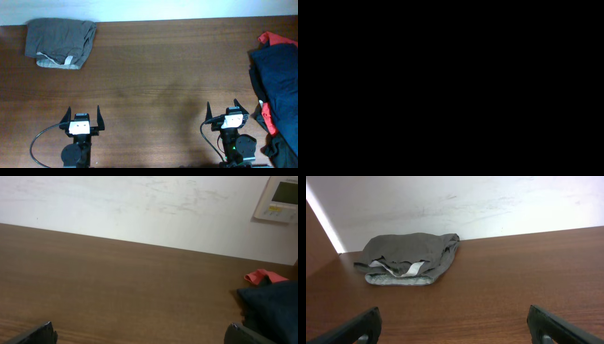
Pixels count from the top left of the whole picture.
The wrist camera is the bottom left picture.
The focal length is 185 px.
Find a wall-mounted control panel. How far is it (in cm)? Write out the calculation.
Position in the image: (288, 199)
Opposite edges: (287, 222), (293, 177)
Size in the image = sqrt((293 - 287)^2 + (222 - 177)^2) = 45 px
Physical size ≈ 12.8 cm
Distance from the camera = focal length * physical size / size in the image = 185 * 12.8 / 45 = 52.6 cm
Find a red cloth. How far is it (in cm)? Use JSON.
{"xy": [272, 276], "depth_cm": 45.3}
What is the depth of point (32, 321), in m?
0.293
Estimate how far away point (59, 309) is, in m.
0.325
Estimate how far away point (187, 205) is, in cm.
56.3
